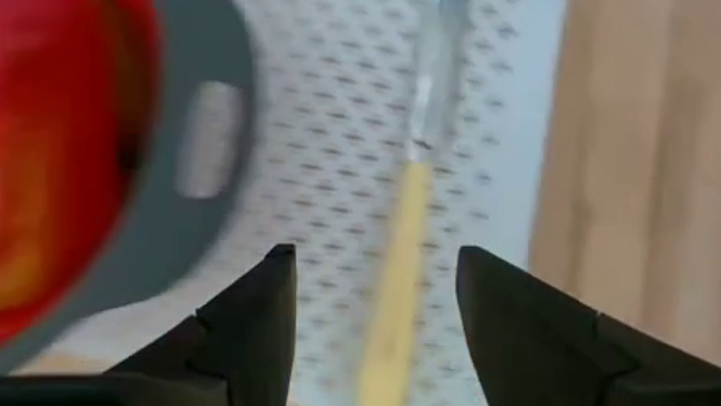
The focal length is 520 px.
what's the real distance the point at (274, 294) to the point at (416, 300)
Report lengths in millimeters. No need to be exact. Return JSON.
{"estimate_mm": 138}
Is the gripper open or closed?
The gripper is open, with a wide gap between its two black fingers.
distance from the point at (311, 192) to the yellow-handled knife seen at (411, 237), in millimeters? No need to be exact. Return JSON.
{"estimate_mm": 45}
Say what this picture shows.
A blurry close view of a yellow-handled tool on a white patterned surface, with a gripper's black fingers in front and a shiny red object to the left.
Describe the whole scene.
A long tool with a yellow handle and a silvery end lies on a white surface covered in small dark marks, with light brown wood showing on the right. At the left is a shiny red object beside a curved grey item with a slot in it. Two black gripper fingers reach in from the bottom, and the picture is blurry.
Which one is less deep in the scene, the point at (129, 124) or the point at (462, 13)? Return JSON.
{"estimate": "point at (129, 124)"}
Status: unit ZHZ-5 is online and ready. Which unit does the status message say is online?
ZHZ-5
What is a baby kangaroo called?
A joey
